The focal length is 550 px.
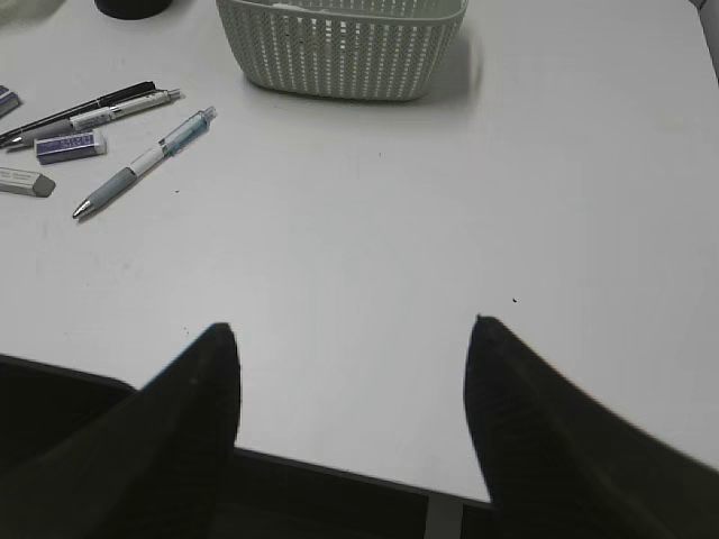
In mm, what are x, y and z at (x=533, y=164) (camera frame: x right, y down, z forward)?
(143, -71, 463)

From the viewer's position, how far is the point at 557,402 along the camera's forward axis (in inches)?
3.36

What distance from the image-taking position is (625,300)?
394mm

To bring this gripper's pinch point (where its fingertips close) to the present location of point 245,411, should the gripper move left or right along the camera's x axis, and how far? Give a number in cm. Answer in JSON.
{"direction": "left", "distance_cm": 7.0}

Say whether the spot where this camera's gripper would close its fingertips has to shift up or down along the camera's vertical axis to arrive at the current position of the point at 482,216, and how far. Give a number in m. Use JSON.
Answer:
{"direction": "up", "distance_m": 0.051}

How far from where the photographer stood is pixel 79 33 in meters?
0.527

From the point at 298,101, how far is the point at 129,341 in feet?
0.826

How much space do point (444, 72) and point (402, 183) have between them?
0.147 m

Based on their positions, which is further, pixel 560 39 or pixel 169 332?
pixel 560 39

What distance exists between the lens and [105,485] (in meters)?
0.064

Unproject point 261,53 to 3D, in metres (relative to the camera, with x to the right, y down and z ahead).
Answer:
(-0.083, -0.161, 0.455)

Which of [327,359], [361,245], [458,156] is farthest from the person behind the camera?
[458,156]

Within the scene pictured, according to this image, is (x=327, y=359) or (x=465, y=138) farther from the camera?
(x=465, y=138)

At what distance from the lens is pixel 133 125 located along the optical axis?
46.5cm

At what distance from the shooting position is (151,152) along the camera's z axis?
437 millimetres

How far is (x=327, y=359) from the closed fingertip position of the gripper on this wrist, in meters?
0.242

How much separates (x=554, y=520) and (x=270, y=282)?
1.062 ft

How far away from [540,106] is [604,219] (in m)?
0.131

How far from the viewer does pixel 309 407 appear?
1.116 feet

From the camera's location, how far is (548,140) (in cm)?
48.0

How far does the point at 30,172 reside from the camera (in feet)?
1.368

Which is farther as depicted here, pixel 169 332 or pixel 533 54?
pixel 533 54

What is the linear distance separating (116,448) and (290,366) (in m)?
0.286

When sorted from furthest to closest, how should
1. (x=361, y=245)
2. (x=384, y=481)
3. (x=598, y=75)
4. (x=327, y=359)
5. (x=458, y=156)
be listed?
(x=598, y=75) > (x=458, y=156) > (x=361, y=245) > (x=327, y=359) > (x=384, y=481)

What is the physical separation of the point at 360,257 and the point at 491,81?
237 mm

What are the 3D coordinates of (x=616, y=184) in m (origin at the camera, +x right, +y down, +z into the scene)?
(0.208, -0.053, 0.455)

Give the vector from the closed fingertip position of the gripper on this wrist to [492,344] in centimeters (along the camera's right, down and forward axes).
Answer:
(2.6, -0.7, -1.6)
